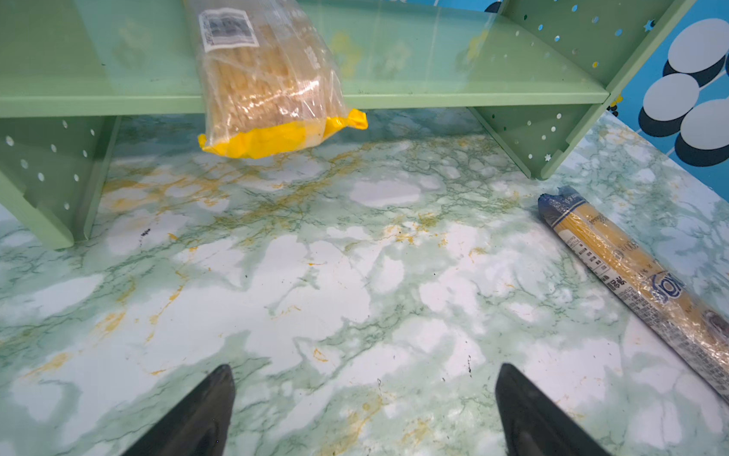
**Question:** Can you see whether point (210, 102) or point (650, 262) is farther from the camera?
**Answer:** point (650, 262)

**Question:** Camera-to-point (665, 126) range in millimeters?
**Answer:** 546 millimeters

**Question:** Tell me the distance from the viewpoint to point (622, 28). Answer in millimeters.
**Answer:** 275 millimeters

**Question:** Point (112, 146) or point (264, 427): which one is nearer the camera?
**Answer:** point (264, 427)

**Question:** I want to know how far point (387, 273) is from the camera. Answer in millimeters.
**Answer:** 267 millimeters

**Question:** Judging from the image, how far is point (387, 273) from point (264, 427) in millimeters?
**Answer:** 140 millimeters

